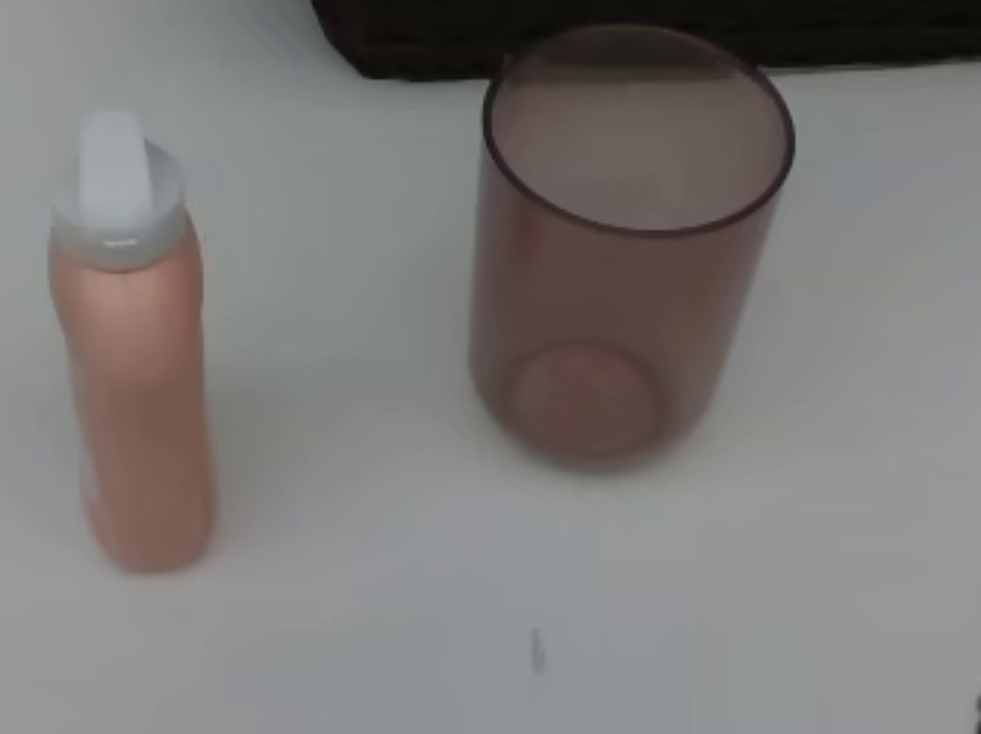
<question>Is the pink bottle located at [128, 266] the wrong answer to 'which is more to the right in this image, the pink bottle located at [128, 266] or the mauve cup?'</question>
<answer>Yes</answer>
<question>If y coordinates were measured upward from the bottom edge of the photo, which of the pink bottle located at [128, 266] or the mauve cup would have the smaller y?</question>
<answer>The pink bottle</answer>
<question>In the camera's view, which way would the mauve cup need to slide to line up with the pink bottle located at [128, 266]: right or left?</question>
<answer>Left</answer>
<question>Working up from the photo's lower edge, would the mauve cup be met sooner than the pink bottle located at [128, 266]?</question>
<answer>No</answer>
